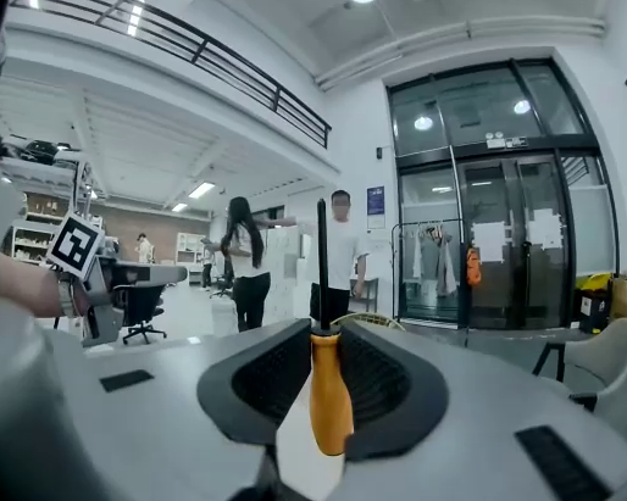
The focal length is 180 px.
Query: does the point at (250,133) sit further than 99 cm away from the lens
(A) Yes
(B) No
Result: A
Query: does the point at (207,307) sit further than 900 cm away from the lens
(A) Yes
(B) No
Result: B
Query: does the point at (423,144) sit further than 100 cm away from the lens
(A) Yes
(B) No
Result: A
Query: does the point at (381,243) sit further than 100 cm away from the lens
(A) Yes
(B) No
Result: A
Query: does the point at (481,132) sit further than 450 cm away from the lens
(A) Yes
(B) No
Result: B
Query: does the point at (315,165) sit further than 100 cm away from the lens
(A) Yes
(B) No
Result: A
